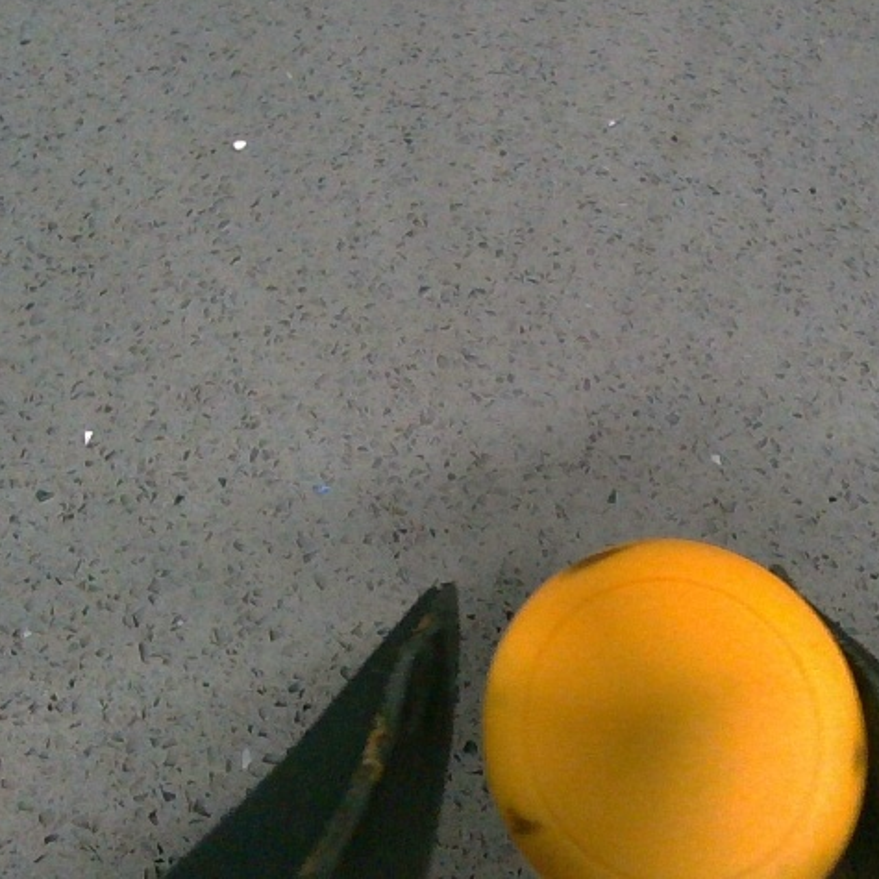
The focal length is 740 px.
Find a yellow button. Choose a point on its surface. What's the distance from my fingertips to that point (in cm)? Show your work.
Where the fingertips would meet: at (593, 601), depth ≈ 10.2 cm
Yellow button: at (674, 735), depth ≈ 7.1 cm
Forward = object depth - fingertip depth = 7.1 - 10.2 = -3.1 cm
Right of the fingertips ≈ 0.5 cm
Down from the fingertips ≈ 0.7 cm
Total distance = sqrt(forward^2 + right^2 + down^2) = sqrt((-3.1)^2 + 0.5^2 + 0.7^2) = 3.2 cm
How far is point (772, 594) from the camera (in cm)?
8.0
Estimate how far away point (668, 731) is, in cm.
7.2
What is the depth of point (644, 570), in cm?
8.1
